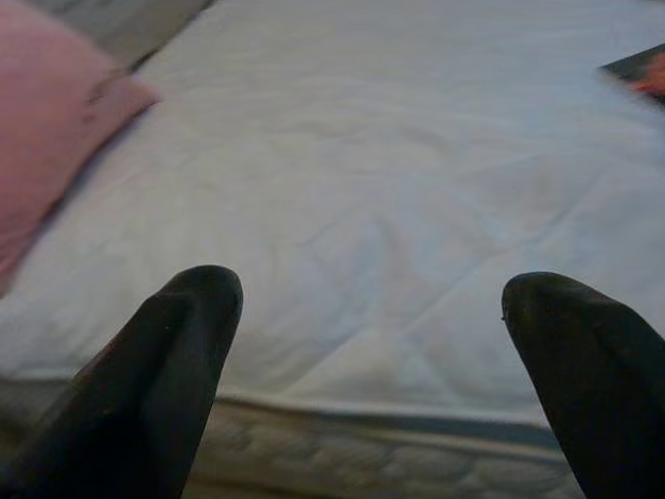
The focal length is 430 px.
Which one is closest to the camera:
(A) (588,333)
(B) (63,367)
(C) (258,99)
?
(A) (588,333)

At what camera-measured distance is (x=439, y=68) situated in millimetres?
544

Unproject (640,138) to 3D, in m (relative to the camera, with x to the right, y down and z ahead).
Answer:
(0.268, -0.097, 0.362)

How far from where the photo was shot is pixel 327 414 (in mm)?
320

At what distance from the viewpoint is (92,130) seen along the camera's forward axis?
583 millimetres

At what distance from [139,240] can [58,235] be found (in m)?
0.117

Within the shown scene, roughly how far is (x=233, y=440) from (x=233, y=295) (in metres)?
0.334

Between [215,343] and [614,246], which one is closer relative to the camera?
[215,343]

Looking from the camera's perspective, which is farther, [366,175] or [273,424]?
[366,175]

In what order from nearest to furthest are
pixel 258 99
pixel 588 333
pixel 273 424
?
pixel 588 333, pixel 273 424, pixel 258 99

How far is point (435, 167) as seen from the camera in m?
0.399

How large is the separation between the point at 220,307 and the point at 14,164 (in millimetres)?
543

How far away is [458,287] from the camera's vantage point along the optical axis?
1.030ft

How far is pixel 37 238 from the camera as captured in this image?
0.486 meters

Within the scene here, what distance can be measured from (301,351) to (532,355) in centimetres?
25.7

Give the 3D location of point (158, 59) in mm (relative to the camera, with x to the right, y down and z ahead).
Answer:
(-338, -369, 827)

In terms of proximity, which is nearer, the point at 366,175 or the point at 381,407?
the point at 381,407

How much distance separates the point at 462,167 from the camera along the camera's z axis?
15.35 inches

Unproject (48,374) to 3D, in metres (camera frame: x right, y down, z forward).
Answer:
(-0.273, 0.120, 0.411)

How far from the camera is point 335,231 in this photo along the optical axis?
374 mm

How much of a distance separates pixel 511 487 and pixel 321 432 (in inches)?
6.43

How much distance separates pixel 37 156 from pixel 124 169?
3.83 inches

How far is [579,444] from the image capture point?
0.075 meters
